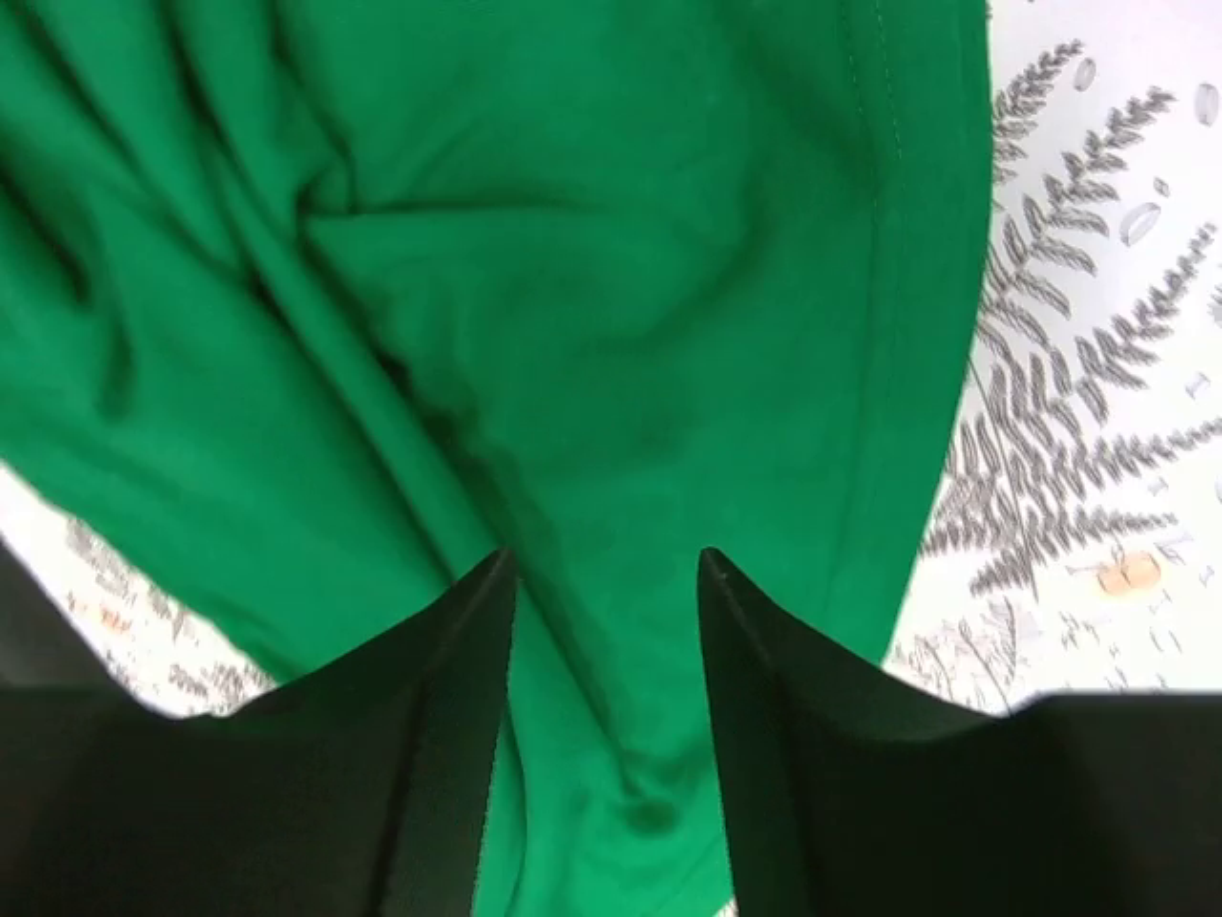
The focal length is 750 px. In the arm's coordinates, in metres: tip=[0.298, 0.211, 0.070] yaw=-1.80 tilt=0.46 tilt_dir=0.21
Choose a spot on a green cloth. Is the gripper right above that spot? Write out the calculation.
Green cloth: pixel (388, 287)
Going straight down, the gripper lands at: (651, 446)
Gap right in the picture ≈ -0.065 m
Gap up in the picture ≈ 0.041 m
Picture right, in the arm's axes = (cos(yaw), sin(yaw)) = (cos(-1.80), sin(-1.80)) = (-0.227, -0.974)
Picture up, in the arm's axes = (-sin(yaw), cos(yaw)) = (0.974, -0.227)
Move = gap right · picture right + gap up · picture up = -0.065 · (-0.227, -0.974) + 0.041 · (0.974, -0.227) = (0.055, 0.054) m
New position = tip + move = (0.298, 0.211) + (0.055, 0.054) = (0.353, 0.265) m
Length of the move = √(0.055² + 0.054²) = 0.077 m
Lined up (within 0.02 m)? 0.077 ≥ 0.02, so no
